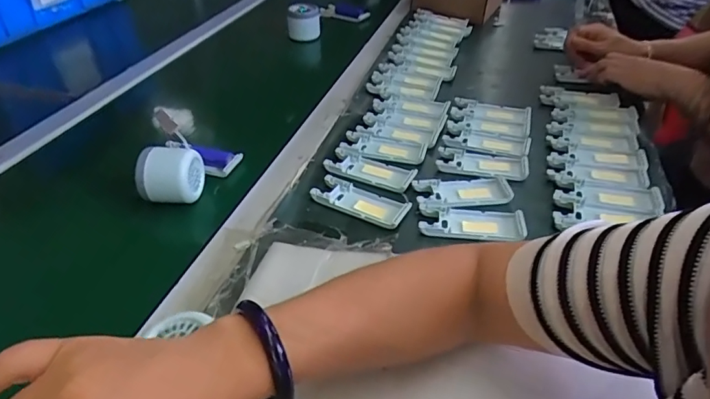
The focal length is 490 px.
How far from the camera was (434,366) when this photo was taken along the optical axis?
0.349 m

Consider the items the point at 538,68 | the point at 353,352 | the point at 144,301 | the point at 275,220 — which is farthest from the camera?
the point at 144,301

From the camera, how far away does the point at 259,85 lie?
1.159 metres

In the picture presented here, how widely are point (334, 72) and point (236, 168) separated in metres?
0.458

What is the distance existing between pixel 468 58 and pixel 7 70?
84.6cm

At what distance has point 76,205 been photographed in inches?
40.41

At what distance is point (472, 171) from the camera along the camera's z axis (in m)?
0.568

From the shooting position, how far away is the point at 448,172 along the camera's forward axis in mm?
570

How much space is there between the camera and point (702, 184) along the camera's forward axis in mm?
697

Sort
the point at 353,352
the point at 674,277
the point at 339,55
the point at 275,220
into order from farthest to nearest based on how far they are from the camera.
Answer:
the point at 339,55, the point at 275,220, the point at 353,352, the point at 674,277

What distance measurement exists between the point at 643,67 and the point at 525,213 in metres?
0.346

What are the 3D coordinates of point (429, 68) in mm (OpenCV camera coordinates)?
(120, -211, 789)

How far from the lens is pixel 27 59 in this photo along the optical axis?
946 millimetres

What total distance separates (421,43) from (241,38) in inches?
15.79

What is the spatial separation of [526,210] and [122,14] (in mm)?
1157

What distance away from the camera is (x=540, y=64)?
2.595 ft

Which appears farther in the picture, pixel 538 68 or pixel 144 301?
pixel 144 301

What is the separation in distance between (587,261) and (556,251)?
0.072 ft

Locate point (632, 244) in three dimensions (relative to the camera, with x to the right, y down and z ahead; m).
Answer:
(0.150, 0.024, 0.265)

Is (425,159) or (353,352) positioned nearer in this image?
(353,352)

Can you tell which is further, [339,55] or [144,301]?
[144,301]

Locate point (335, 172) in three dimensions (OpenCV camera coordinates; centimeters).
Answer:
(-2.2, -3.1, 56.9)

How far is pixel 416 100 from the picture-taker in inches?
27.64
